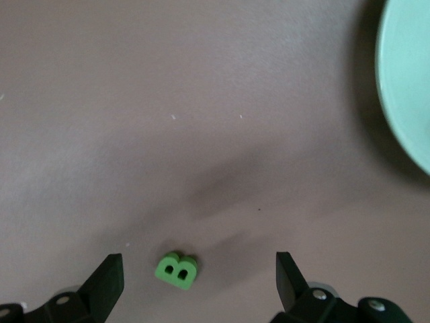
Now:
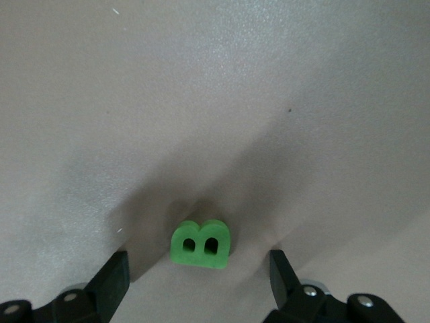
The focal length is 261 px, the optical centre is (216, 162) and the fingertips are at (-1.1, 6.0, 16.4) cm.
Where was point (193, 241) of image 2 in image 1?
[172, 268]
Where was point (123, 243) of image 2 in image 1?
[121, 250]
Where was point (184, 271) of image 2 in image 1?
[160, 282]
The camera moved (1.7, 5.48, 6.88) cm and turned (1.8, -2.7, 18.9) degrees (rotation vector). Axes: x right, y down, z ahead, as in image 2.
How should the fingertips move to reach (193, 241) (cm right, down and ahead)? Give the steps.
In image 1: (172, 268)
Lens distortion: small
Without the rotation = (172, 268) rotated by (-1.8, 2.7, -18.9) degrees = (222, 284)
Disparity in y = 284 - 241 = 43 px
Pixels from centre = 284 - 162 = 122 px
Depth = (focal length * move down - pixels from centre * move ahead) / disparity = (261 * 5.48 - 122 * 6.88) / 43 = (1430.28 - 839.36) / 43 = 590.92 / 43 = 13.7 cm
Right of the camera = (x - centre x) * depth / focal length = (193 - 216) * 13.7 / 261 = -1.2 cm
Down from the camera = (y - centre y) * depth / focal length = (241 - 162) * 13.7 / 261 = 4.1 cm
Offset = (right, down, depth) - fingertips = (-1.2, 4.1, 13.7) - (-1.1, 6.0, 16.4) = (-0.1, -1.9, -2.7) cm
Would closing now pinch that exact spot? no
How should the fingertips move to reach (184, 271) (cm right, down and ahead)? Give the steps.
In image 1: (160, 282)
Lens distortion: small
Without the rotation = (160, 282) rotated by (-1.8, 2.7, -18.9) degrees = (215, 301)
Disparity in x = 215 - 184 = 31 px
Pixels from centre = 215 - 216 = -1 px
Depth = (focal length * move right - pixels from centre * move ahead) / disparity = (261 * 1.7 - (-1) * 6.88) / 31 = (443.7 - (-6.88)) / 31 = 450.58 / 31 = 14.5 cm
Right of the camera = (x - centre x) * depth / focal length = (184 - 216) * 14.5 / 261 = -1.8 cm
Down from the camera = (y - centre y) * depth / focal length = (271 - 162) * 14.5 / 261 = 6.1 cm
Offset = (right, down, depth) - fingertips = (-1.8, 6.1, 14.5) - (-1.1, 6.0, 16.4) = (-0.7, 0.1, -1.9) cm
Would closing now pinch that exact spot? yes
